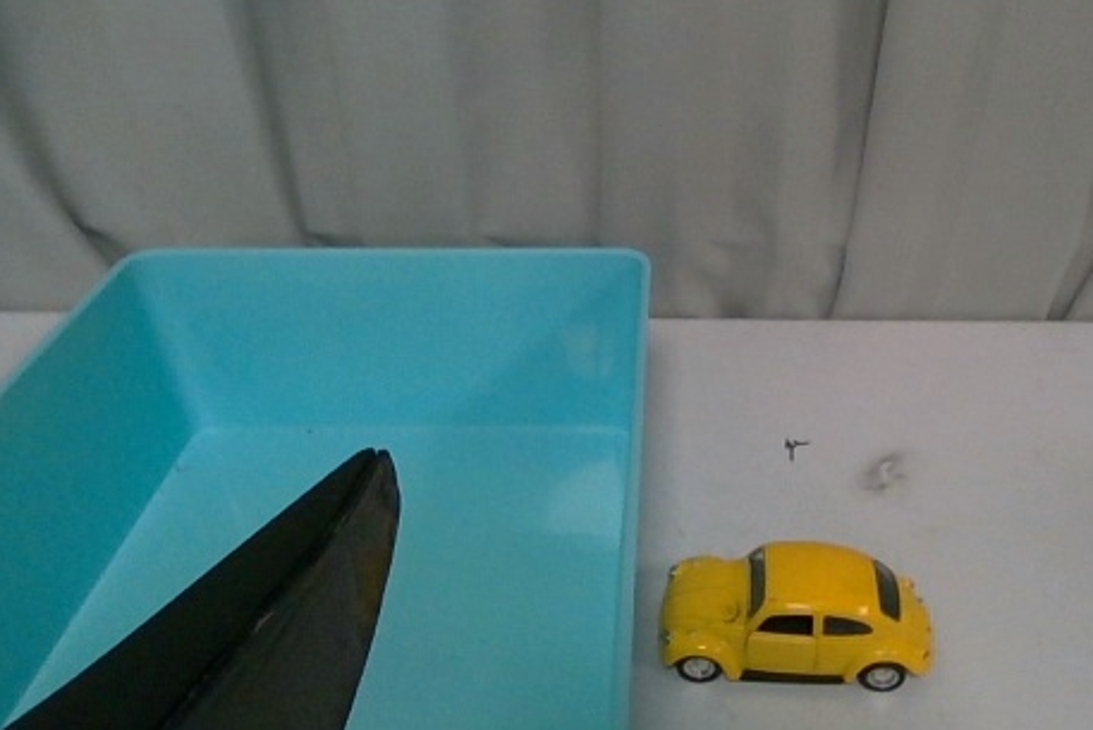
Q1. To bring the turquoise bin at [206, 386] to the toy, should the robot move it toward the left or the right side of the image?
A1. right

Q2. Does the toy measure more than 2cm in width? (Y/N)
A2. Y.

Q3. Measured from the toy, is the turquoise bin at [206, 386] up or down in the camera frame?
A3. up

